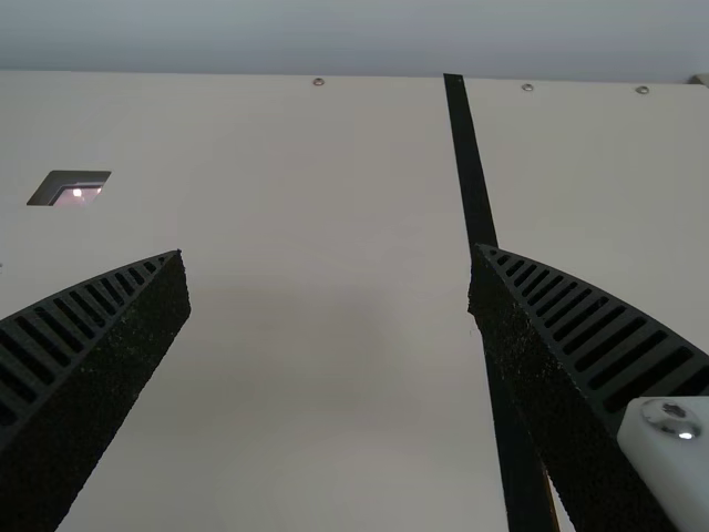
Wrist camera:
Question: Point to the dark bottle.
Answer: Not in this picture

Question: Find the depth of the table at pixel 321,367. Round it. Say it as you would aloud.
Answer: Thirty centimetres

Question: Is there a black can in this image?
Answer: Nope

Question: whats closer to the camera the spot at 641,256 or the spot at 239,339
Answer: The spot at 239,339

